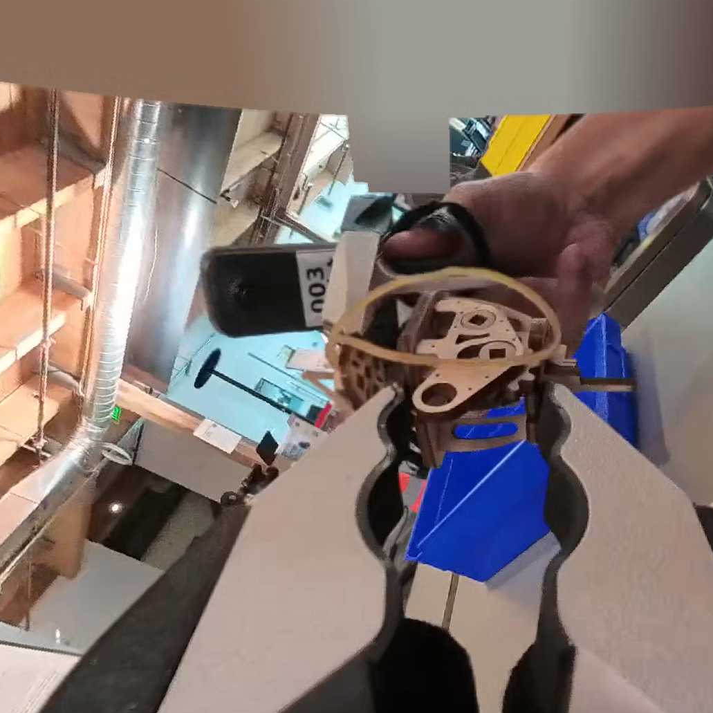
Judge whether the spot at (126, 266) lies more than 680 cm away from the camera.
nope
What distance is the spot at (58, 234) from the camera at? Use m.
Maybe 5.308 m.
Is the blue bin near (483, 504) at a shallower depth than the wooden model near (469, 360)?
nope
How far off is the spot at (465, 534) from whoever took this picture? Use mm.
Maybe 561 mm.
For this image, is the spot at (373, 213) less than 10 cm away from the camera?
nope
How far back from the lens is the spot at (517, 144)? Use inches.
The depth is 66.3 in.
